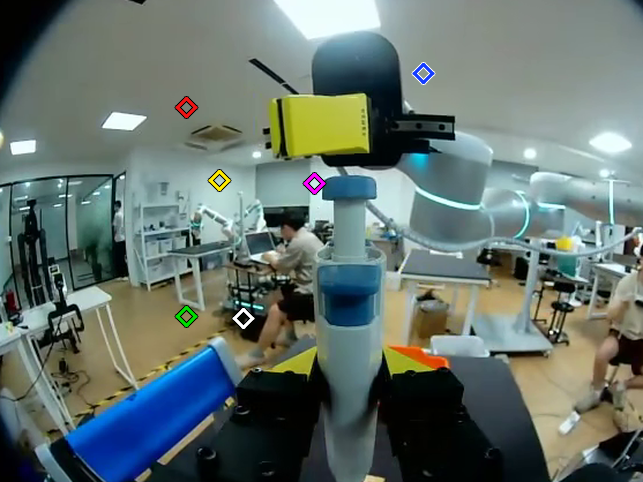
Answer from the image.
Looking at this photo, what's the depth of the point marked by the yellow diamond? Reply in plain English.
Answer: It's roughly 5.37 m from the lens.
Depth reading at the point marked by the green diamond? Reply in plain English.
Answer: Its depth is about 2.60 m.
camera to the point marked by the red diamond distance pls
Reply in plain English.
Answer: 2.51 m, roughly.
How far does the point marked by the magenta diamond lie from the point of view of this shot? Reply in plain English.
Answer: Looks like 5.72 m.
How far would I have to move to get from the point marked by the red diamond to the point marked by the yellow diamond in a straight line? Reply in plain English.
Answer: Best guess: 2.95 m.
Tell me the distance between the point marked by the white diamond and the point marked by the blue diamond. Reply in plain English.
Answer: That's roughly 3.11 m.
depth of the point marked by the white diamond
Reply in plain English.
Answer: It's about 2.39 m away.
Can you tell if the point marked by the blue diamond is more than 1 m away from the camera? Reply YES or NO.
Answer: YES
